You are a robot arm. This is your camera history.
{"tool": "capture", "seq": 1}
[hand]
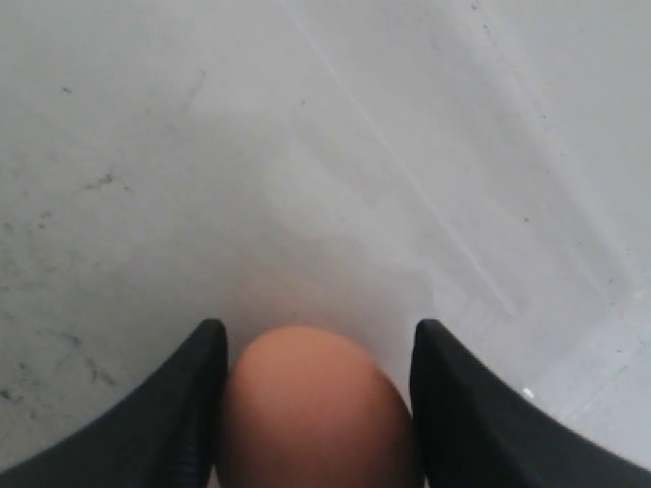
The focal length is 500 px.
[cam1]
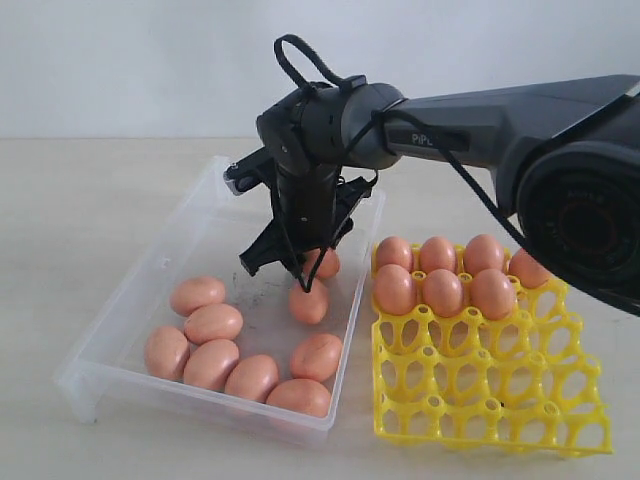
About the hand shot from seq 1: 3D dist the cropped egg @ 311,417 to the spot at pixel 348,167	62 millimetres
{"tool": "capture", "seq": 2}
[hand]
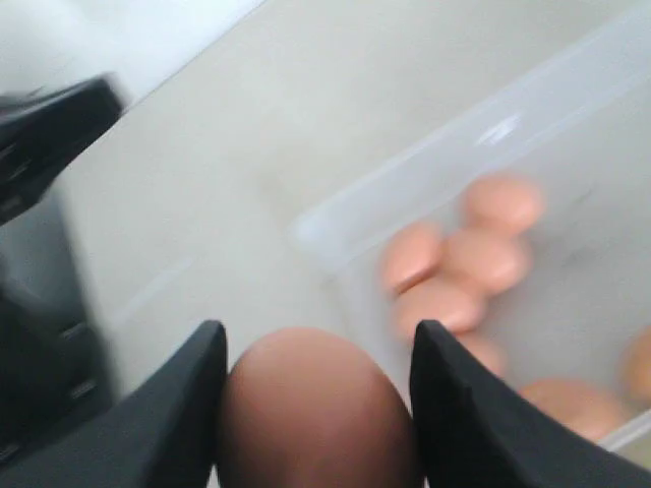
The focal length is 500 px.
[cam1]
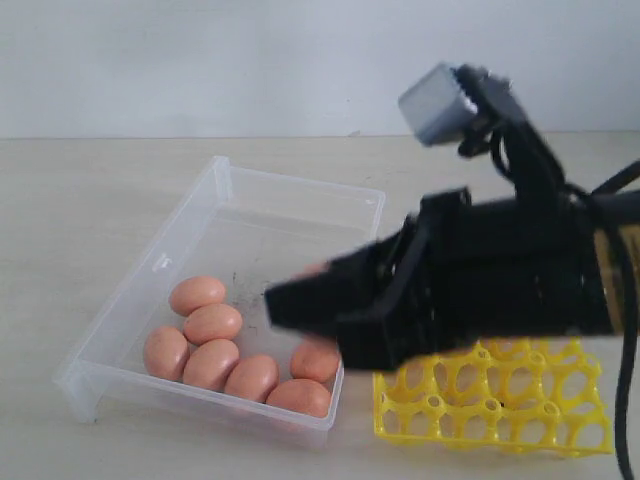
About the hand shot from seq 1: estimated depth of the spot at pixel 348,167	126 millimetres
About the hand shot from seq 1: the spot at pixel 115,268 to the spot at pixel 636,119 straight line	143 millimetres
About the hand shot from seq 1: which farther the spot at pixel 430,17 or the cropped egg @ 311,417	The spot at pixel 430,17
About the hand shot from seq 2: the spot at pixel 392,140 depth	514 millimetres
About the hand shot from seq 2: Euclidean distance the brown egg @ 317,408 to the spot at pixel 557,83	426 millimetres
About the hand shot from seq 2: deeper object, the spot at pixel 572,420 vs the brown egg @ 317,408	The spot at pixel 572,420
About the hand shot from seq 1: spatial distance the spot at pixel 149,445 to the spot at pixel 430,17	111 millimetres
